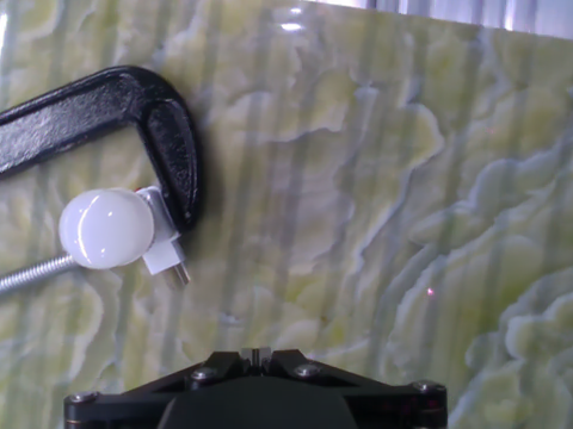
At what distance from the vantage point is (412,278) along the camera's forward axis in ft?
1.392

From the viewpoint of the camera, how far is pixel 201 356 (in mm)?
426

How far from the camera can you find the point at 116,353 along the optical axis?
42.9 cm

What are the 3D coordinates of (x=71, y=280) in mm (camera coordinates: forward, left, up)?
(426, 172, -53)

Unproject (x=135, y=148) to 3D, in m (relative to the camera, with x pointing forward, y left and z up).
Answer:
(0.422, 0.120, 0.052)

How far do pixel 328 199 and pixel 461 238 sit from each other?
0.106 m

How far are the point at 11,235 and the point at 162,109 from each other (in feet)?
0.527

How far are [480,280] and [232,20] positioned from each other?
278 millimetres

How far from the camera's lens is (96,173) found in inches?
16.66

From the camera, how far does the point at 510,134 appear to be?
41.9 cm

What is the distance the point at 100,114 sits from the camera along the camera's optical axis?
0.406 metres

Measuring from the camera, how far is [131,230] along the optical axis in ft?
1.077

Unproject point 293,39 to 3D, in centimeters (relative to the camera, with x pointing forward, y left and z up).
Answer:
(41.6, -0.5, 13.5)

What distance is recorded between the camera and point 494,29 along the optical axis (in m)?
0.416

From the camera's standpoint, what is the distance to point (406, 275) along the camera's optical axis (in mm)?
424

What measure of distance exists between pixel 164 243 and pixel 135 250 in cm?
7.0

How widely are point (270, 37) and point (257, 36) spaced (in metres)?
0.010

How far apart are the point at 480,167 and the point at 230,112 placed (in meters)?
0.197
